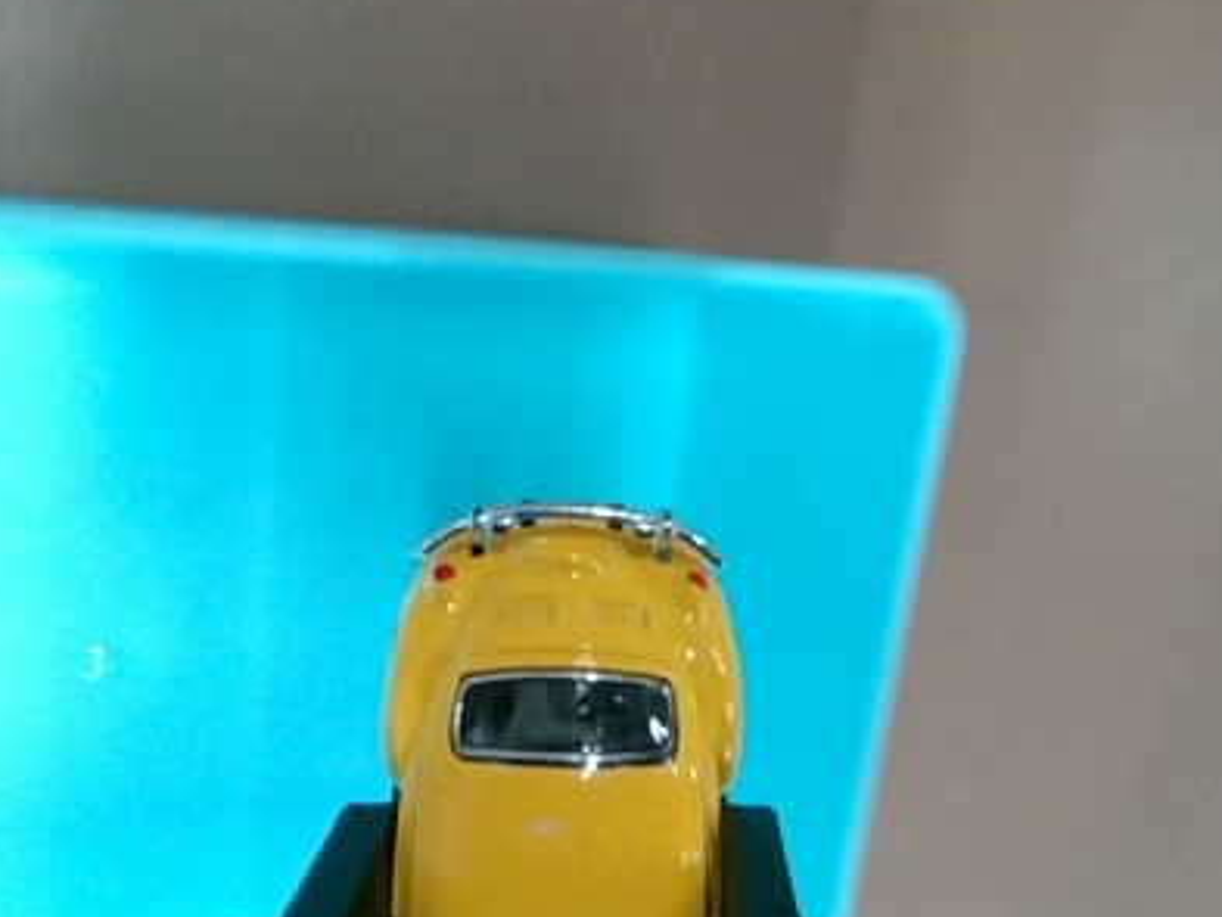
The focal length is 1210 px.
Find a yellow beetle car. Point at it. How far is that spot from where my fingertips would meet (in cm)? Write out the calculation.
Where the fingertips would meet: at (555, 873), depth ≈ 16.4 cm
Yellow beetle car: at (564, 700), depth ≈ 13.7 cm
Forward = object depth − fingertip depth = 13.7 − 16.4 = -2.7 cm
Right of the fingertips ≈ 0.3 cm
Down from the fingertips ≈ -3.0 cm
Distance = √(forward² + right² + down²) = √((-2.7)² + 0.3² + (-3.0)²) = 4.0 cm
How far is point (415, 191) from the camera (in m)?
0.29
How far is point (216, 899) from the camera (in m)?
0.32
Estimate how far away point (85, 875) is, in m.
0.31
